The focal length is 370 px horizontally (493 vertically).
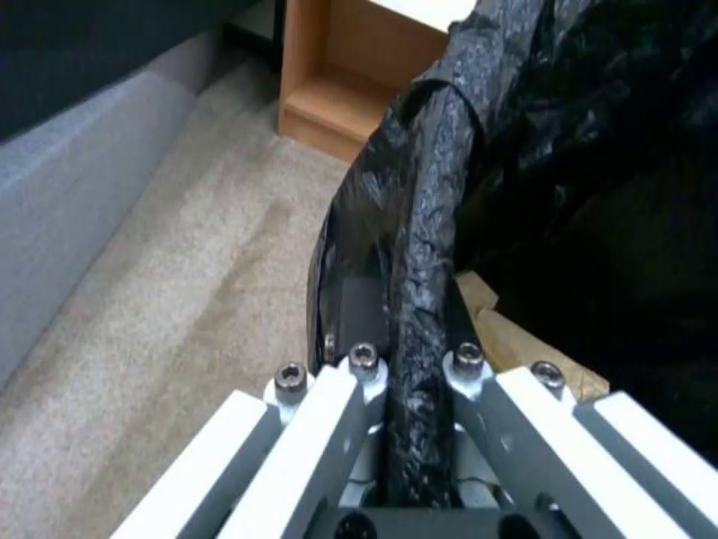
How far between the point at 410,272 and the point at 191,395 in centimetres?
43.5

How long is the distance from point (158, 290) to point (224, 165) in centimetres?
28.3

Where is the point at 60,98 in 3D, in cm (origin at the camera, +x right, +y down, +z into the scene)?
(-34.3, -14.5, 41.5)

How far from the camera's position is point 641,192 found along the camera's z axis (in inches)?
8.13

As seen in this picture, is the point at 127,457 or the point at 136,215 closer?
the point at 127,457

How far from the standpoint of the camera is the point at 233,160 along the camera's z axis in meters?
0.764

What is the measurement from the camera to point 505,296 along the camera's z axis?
0.269 m

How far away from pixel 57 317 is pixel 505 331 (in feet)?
1.762

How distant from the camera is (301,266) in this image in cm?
63.2

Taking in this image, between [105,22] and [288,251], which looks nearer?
[105,22]

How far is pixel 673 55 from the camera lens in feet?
0.572

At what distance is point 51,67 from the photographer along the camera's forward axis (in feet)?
1.282

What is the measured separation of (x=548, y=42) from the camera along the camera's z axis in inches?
6.62

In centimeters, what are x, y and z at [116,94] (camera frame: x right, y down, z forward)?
(-33.2, -17.7, 49.6)

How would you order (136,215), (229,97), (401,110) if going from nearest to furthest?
1. (401,110)
2. (136,215)
3. (229,97)

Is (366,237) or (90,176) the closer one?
(366,237)

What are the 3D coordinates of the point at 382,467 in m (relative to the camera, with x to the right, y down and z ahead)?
(0.006, 0.040, 0.097)

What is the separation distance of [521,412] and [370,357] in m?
0.038

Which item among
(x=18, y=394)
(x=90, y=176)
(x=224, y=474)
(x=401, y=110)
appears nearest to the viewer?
(x=224, y=474)

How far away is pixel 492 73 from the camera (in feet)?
0.421

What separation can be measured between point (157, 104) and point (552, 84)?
648mm

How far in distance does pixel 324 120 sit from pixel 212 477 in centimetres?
82.4

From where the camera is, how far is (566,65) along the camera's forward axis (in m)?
0.177
